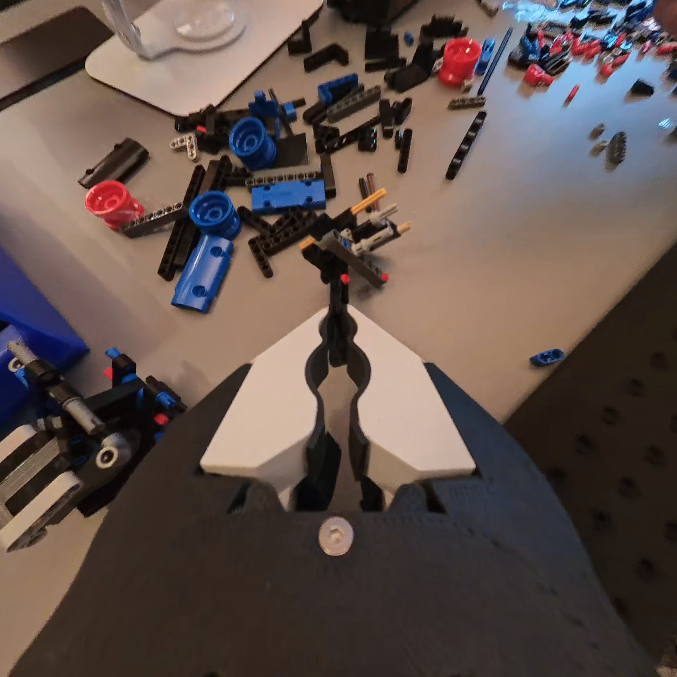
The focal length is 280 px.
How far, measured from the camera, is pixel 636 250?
194mm

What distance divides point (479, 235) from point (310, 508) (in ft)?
0.686

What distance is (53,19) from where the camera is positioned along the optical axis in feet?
1.068

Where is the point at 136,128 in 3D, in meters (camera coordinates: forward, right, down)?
(0.260, -0.184, -0.192)

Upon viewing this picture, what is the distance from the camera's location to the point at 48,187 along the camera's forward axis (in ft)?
0.792

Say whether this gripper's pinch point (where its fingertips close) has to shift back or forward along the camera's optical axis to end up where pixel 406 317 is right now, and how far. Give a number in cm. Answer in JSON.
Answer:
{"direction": "forward", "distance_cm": 3.6}

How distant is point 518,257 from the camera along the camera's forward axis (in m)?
0.198

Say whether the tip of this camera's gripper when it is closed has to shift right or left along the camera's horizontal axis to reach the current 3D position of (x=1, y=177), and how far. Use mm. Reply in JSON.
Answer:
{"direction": "left", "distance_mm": 294}

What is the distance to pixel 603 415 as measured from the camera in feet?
0.469

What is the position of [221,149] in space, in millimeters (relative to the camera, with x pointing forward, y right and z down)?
(245, -101, -163)

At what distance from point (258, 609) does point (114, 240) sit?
10.54 inches

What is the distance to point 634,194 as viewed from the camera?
0.209 metres

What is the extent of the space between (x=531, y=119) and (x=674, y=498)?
0.279m

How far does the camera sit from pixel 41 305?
0.603 ft

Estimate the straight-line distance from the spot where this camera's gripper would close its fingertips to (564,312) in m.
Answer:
0.149

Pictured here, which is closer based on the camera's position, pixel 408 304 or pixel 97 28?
pixel 408 304

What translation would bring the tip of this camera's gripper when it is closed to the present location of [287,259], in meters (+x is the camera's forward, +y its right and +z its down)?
(0.055, -0.038, -0.042)

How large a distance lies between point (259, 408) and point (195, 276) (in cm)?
15.2

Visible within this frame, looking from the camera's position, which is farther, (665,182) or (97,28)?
(97,28)

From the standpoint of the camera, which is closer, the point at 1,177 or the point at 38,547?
the point at 38,547

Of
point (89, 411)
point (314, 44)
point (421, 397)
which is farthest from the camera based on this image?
point (314, 44)

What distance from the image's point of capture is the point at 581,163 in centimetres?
22.1

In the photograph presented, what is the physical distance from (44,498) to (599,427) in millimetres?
254

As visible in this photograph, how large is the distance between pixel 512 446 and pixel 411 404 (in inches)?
1.00

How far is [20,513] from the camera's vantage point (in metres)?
0.115

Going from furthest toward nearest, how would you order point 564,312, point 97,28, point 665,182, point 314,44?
point 97,28 → point 314,44 → point 665,182 → point 564,312

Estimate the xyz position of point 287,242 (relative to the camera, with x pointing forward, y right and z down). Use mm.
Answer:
(205, -37, -70)
